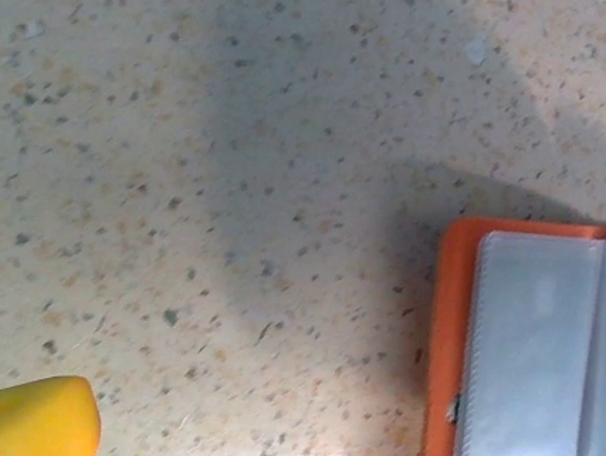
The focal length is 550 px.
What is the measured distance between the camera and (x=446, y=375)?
14.4cm

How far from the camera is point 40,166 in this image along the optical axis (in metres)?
0.135

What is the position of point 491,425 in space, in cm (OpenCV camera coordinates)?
(5.1, 5.3, 14.5)

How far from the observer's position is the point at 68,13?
0.134m

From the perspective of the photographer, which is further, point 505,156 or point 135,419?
point 505,156

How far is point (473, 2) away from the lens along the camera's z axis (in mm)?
162

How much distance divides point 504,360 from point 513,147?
67 mm

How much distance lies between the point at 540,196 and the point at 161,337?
4.84 inches

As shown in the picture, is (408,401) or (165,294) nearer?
(165,294)

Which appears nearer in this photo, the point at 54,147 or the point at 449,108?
the point at 54,147

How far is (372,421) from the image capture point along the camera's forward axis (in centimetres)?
16.4

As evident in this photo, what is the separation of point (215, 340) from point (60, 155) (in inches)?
2.34

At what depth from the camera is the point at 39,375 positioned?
139mm

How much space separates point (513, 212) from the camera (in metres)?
0.172

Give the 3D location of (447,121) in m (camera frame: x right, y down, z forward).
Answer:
(0.044, -0.032, 0.163)

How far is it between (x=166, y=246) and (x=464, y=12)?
110 millimetres

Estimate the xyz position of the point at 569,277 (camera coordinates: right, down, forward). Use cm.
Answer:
(7.7, 1.5, 15.4)

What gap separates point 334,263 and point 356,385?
37 millimetres

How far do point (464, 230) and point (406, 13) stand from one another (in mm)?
66

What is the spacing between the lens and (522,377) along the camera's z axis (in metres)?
0.148

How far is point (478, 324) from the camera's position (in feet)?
0.462
